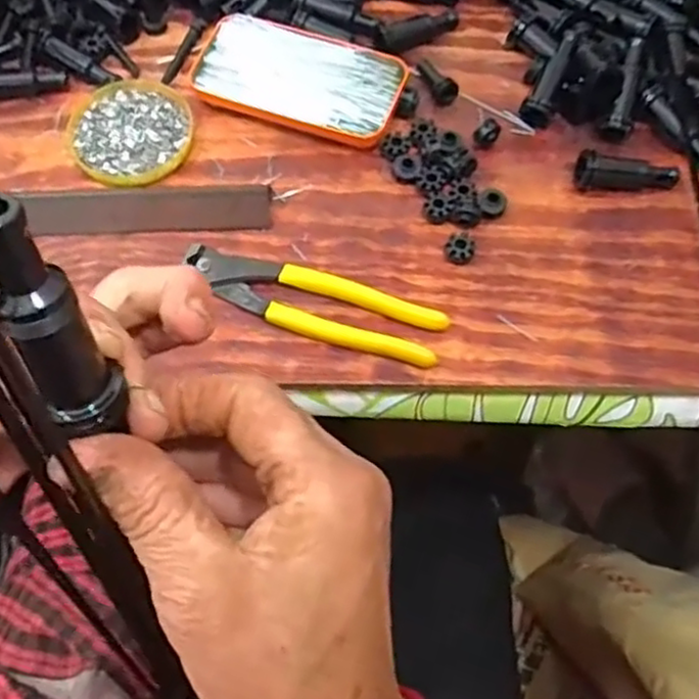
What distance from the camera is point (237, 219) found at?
471 millimetres

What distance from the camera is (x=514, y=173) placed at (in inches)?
19.22

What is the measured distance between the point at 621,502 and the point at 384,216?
80.8 cm

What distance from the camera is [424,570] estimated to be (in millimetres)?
596

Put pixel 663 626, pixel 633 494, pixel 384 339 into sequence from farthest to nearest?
pixel 633 494 → pixel 663 626 → pixel 384 339

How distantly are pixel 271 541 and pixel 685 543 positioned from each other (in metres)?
1.02

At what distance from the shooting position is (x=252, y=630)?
0.19 metres

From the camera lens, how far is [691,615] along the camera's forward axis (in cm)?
69.5

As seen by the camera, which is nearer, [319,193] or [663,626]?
[319,193]

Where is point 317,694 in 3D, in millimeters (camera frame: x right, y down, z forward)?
(-9, 92, 189)

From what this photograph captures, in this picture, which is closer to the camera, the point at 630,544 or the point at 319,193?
the point at 319,193

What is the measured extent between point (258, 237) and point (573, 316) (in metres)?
0.21

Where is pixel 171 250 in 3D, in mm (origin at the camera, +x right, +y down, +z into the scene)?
(-117, -65, 467)

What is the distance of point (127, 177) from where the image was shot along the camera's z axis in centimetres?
48.3

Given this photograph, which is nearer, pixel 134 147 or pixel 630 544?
pixel 134 147

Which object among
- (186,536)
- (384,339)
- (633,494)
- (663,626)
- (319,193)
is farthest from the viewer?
(633,494)

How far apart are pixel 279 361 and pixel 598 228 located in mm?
230

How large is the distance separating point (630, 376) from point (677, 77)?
0.23 m

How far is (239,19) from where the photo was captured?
20.64 inches

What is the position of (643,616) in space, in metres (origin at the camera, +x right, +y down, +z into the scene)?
(0.290, 0.264, 0.702)

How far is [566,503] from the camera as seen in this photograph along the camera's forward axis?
114.2 centimetres

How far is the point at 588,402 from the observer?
0.45 metres

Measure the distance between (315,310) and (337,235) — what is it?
2.22 inches
